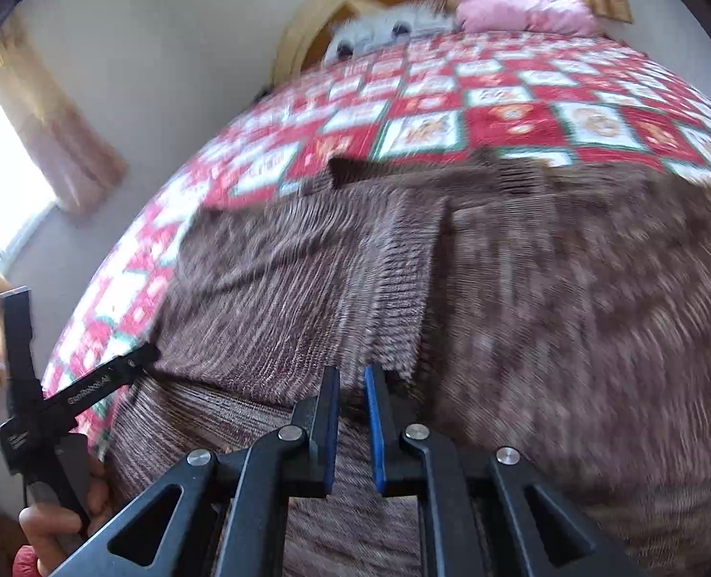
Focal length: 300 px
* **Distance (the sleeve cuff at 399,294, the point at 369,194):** 88 mm
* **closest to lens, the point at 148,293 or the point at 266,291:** The point at 266,291
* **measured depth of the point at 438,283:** 134 mm
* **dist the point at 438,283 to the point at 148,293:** 311 mm
